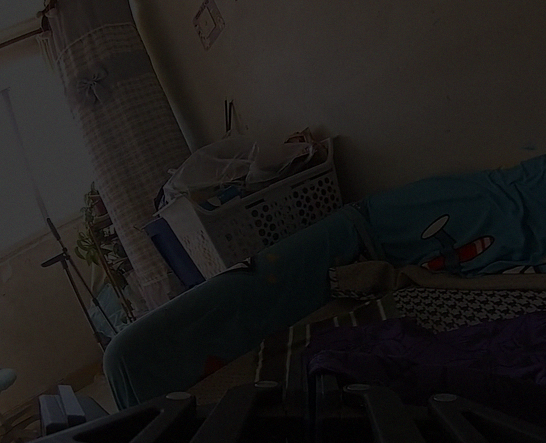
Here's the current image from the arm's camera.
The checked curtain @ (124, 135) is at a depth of 140.2 centimetres.
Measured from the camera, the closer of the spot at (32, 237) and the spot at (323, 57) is the spot at (323, 57).
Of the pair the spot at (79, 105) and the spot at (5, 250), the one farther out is the spot at (5, 250).
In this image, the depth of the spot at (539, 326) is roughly 38.0 centimetres.
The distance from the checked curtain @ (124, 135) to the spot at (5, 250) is 156.2 centimetres.
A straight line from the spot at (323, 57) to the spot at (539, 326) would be 75.9 centimetres long.
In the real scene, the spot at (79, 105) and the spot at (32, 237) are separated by 139.2 centimetres, point to point.
